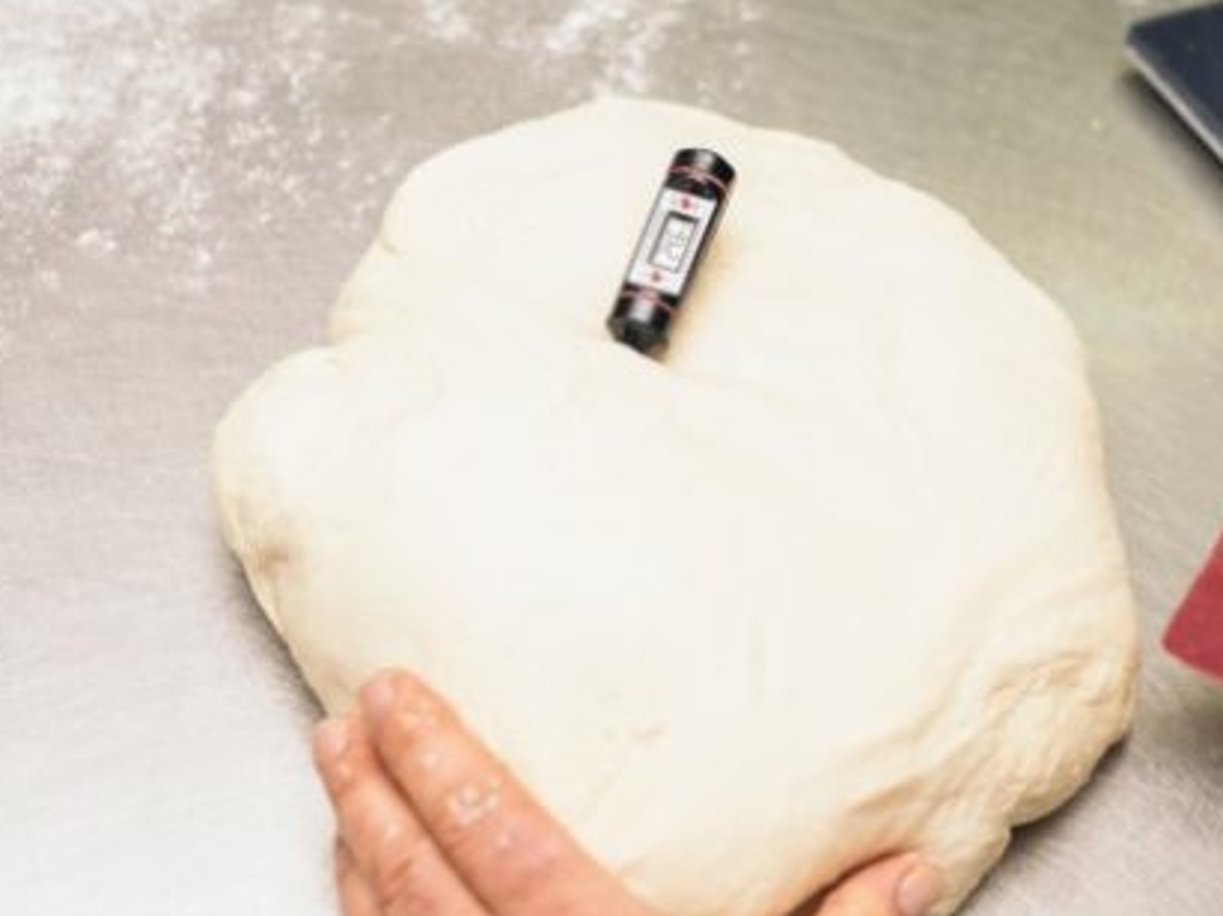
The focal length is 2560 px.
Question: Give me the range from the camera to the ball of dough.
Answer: Roughly 33.3in.

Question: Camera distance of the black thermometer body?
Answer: The camera is 35.7in from the black thermometer body.

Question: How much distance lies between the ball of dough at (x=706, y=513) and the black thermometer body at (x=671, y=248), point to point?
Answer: It comes to 4.4in.

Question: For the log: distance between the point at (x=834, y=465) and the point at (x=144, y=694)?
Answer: About 9.8in.

